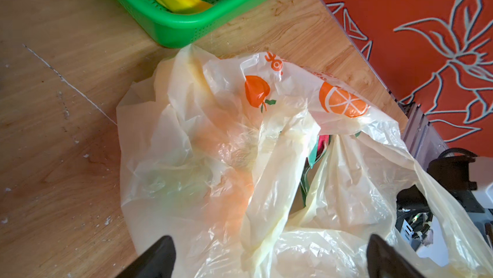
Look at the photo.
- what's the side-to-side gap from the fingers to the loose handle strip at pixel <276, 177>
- right by 6 mm
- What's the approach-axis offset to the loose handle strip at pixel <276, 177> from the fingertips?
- approx. 53 mm
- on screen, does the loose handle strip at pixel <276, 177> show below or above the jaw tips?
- above
